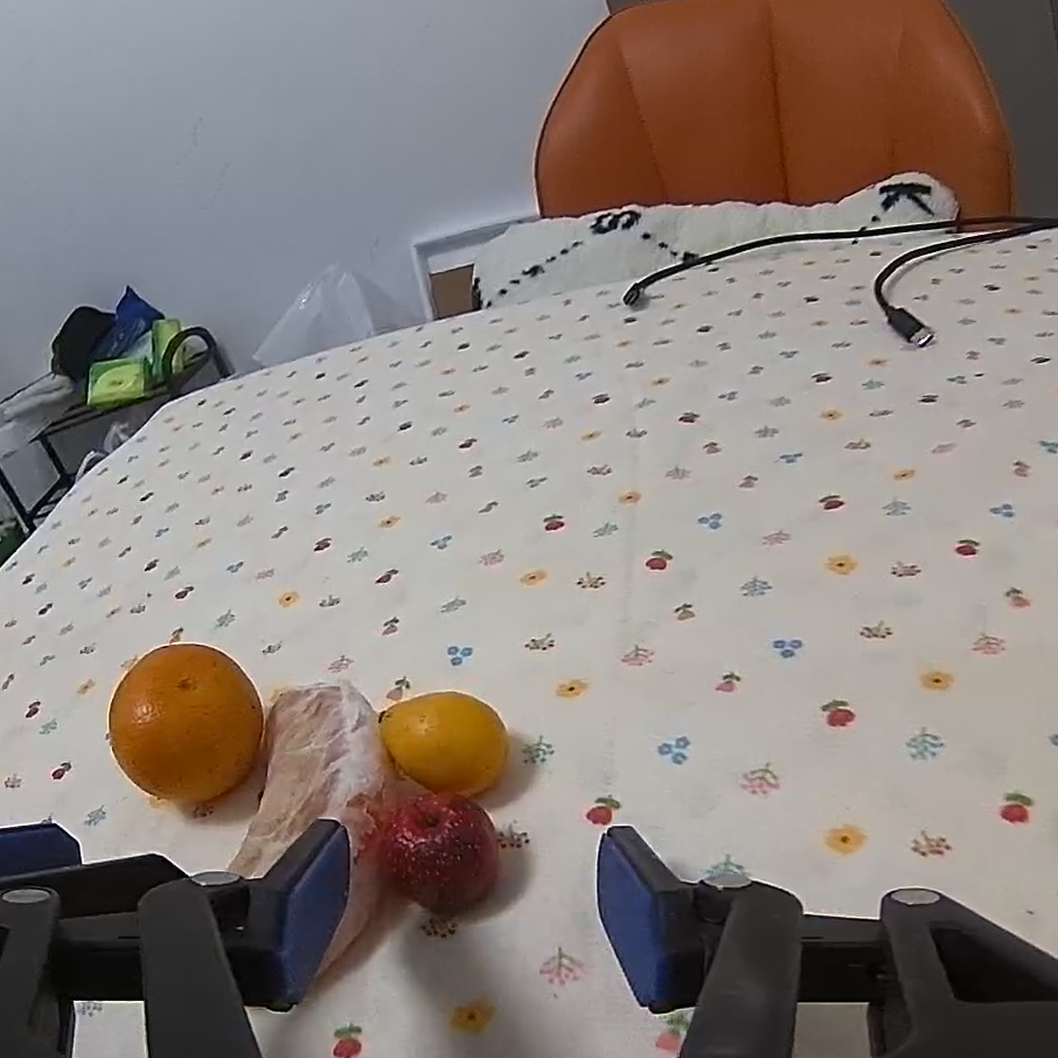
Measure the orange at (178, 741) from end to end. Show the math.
Physical size ≈ 4.1 cm
Edges: (160, 798), (210, 648)
Apparent size = √((210 - 160)² + (798 - 648)²) = 158 px
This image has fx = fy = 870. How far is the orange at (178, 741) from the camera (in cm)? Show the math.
Depth = focal length × physical size / apparent size = 870 × 4.1 / 158 = 22.6 cm
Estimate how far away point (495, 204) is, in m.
1.54
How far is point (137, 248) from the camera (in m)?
1.69
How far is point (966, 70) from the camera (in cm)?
52.9
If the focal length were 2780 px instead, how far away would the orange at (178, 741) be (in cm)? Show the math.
Depth = focal length × physical size / apparent size = 2780 × 4.1 / 158 = 72.1 cm
